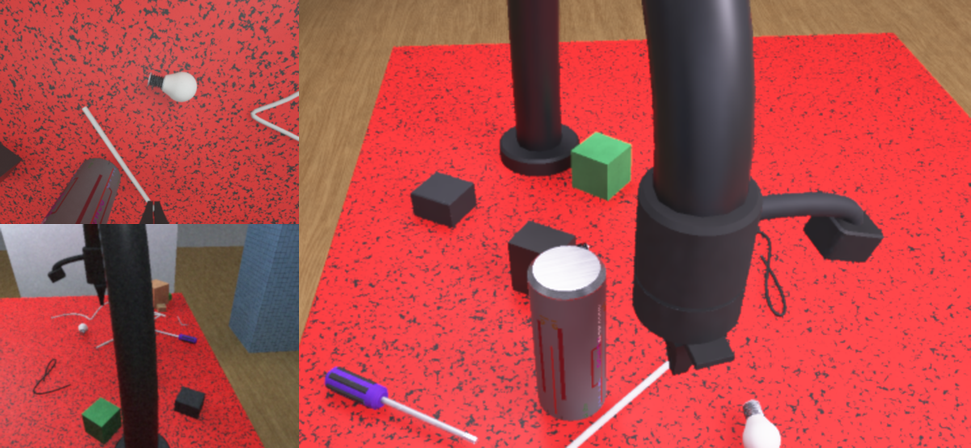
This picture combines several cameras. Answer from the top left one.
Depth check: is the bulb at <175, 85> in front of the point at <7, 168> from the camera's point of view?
Yes.
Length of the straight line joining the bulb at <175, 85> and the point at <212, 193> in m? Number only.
0.155
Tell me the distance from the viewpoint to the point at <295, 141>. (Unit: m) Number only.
0.181
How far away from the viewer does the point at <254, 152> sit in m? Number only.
0.190
